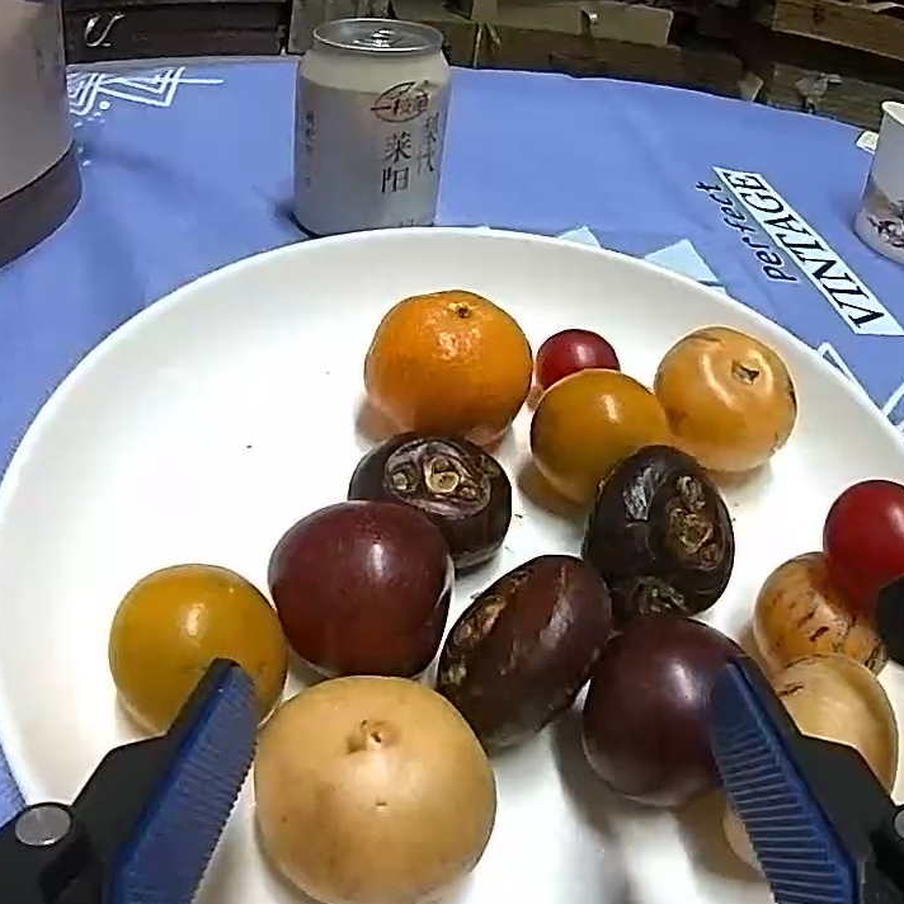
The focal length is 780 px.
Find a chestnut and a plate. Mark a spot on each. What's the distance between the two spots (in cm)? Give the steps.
Chestnut: pixel (523, 645), depth ≈ 14.8 cm
Plate: pixel (179, 415), depth ≈ 21.3 cm
Offset in the image plane ≈ 10.7 cm
Depth offset = 21.3 − 14.8 = 6.5 cm
Total distance = √(offset in the image plane² + depth offset²) = √(10.7² + 6.5²) = 12.5 cm
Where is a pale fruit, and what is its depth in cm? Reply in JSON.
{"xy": [372, 794], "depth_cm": 11.9}
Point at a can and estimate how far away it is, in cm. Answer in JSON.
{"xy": [372, 127], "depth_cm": 28.3}
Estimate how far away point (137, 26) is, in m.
1.03
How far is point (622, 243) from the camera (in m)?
0.36
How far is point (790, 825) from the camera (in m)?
0.08
